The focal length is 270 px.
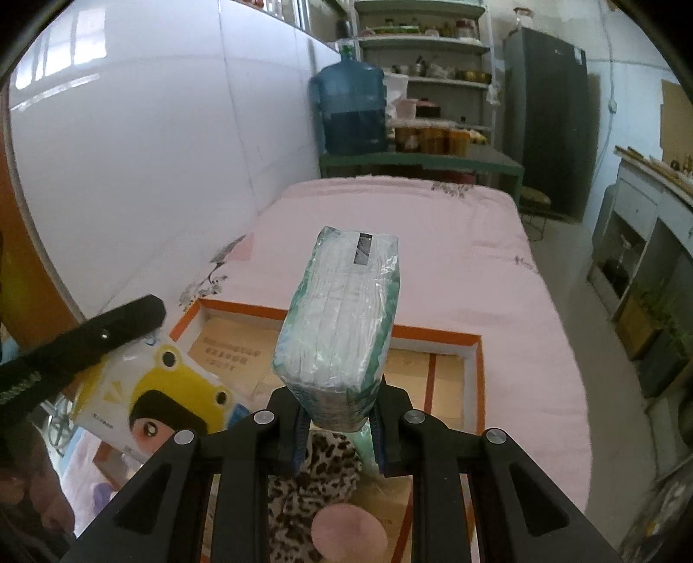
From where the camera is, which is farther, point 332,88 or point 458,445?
point 332,88

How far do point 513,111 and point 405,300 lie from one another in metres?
2.091

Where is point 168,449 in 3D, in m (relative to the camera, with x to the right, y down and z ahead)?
(-0.050, 0.044, 0.056)

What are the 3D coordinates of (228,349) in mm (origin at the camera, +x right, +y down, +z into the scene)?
(-118, 56, 259)

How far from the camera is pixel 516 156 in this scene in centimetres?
146.3

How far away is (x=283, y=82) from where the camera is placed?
1.964ft

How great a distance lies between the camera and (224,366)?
0.243m

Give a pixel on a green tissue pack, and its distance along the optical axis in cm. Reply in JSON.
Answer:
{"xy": [343, 311], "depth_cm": 6.7}

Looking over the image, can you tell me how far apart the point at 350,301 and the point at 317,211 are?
0.469 m

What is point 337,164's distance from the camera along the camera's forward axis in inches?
37.81

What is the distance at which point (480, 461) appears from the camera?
59 millimetres

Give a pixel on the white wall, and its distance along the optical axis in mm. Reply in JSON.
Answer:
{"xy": [151, 153], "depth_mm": 276}

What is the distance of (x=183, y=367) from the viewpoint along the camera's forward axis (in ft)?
0.426

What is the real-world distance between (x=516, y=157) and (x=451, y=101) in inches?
26.69

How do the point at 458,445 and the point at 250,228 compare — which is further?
the point at 250,228

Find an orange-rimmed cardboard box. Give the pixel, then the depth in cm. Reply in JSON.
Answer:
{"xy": [433, 333], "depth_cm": 21.5}

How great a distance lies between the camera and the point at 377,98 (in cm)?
80.8

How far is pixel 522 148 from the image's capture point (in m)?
1.362

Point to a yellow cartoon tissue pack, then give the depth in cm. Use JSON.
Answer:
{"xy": [164, 389], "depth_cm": 11.6}

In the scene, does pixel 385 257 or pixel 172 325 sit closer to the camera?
pixel 385 257

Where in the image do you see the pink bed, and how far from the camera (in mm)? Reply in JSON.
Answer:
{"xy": [455, 243], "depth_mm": 377}

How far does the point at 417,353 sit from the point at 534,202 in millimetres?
1658
